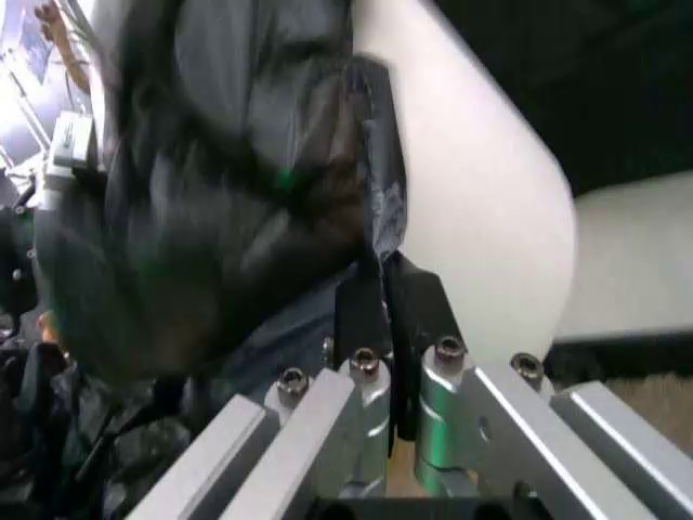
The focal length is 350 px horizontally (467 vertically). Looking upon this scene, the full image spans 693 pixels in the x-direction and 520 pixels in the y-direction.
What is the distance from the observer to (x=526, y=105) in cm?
37.5

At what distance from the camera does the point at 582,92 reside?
0.34 m

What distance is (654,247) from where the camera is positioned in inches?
15.40

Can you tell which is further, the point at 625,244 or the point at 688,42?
the point at 625,244

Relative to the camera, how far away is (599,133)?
13.88 inches

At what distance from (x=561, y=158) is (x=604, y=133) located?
0.137 ft

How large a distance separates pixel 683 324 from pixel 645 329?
0.113 ft

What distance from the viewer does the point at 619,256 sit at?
41.4cm

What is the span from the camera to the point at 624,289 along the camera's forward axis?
0.43 metres

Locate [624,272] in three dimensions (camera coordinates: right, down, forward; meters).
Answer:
(0.342, 0.009, 0.418)

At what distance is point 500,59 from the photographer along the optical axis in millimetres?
367

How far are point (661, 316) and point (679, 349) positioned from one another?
0.04 metres

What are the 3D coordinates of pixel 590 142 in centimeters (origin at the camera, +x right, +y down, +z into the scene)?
(25.9, -9.3, 36.0)

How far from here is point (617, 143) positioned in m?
0.35

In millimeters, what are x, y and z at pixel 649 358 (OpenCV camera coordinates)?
(392, 91, 440)

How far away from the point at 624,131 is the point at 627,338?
220 millimetres

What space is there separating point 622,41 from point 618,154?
0.273ft

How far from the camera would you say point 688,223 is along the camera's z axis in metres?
0.37

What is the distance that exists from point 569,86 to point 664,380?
31.5cm
